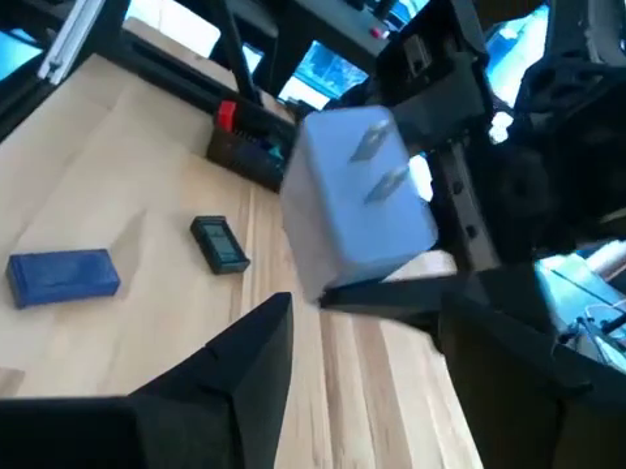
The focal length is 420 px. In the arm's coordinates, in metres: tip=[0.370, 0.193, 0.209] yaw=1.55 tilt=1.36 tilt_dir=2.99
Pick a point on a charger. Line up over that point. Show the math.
Charger: pixel (359, 196)
Where the gripper would land: below the image
Offset right in the image ≈ -0.012 m
Offset up in the image ≈ 0.024 m
Image right, in the arm's axes = (cos(yaw), sin(yaw)) = (cos(1.55), sin(1.55)) = (0.021, 1.000)
Image up, in the arm's axes = (-sin(yaw), cos(yaw)) = (-1.000, 0.021)
Move = offset right × image right + offset up × image up = -0.012 × (0.021, 1.000) + 0.024 × (-1.000, 0.021) = (-0.024, -0.011) m
Goal = tip + move = (0.370, 0.193) + (-0.024, -0.011) = (0.346, 0.182) m
Length of the move = √((-0.024)² + (-0.011)²) = 0.026 m
Lined up to begin with (within 0.02 m)? 0.026 ≥ 0.02, so no
